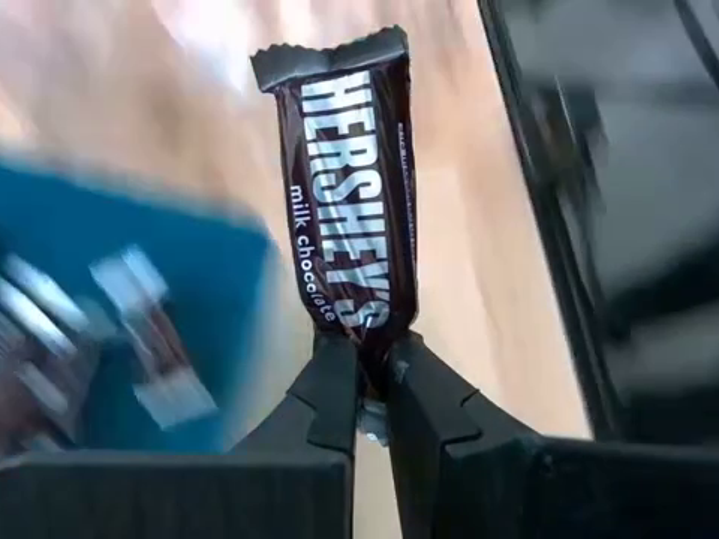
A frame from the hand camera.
Would you say pixel (186,222) or pixel (89,142) is farther from the camera? Answer: pixel (89,142)
Would you say pixel (517,147) or pixel (108,89) is farther from the camera? Answer: pixel (517,147)
Would you say pixel (325,35) or pixel (53,355) is farther from the camera? Answer: pixel (325,35)
Estimate depth: pixel (77,402). In centimeters, please. Digits only. Answer: 22.1
What is the distance between pixel (53,355) and pixel (89,142), measured point to point in centimeters? Digits only. Answer: 14.1
